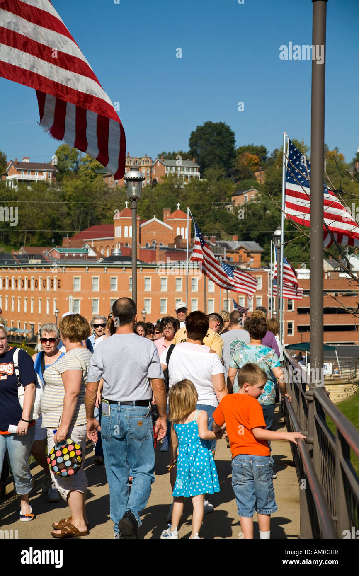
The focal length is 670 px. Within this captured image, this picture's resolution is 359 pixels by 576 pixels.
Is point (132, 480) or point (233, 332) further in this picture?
point (233, 332)

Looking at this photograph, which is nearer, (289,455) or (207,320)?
(207,320)

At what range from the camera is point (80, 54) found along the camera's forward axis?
17.1ft

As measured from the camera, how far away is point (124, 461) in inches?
224

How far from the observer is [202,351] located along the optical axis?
20.9 ft

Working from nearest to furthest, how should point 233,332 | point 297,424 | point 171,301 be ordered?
point 297,424 < point 233,332 < point 171,301

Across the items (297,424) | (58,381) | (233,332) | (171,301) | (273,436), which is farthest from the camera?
(171,301)

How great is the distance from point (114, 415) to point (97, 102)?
255cm

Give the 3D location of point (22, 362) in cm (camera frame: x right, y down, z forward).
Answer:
(-147, 70, 628)

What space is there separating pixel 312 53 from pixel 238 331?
155 inches

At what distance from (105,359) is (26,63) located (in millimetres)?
2450

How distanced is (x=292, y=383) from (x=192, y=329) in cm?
424

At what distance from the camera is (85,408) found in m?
5.93

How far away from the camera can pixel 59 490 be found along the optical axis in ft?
19.9

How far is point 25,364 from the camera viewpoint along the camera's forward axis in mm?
6289

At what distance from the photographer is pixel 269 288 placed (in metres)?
75.8

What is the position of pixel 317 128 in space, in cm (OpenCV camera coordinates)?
(134, -155, 654)

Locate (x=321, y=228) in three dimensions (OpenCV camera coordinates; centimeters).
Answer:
(135, -57, 640)

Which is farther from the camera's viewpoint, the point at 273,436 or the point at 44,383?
the point at 44,383

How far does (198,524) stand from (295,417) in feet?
10.3

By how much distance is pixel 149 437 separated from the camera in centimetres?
570

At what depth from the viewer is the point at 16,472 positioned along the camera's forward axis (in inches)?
250

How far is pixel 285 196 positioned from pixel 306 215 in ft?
4.31
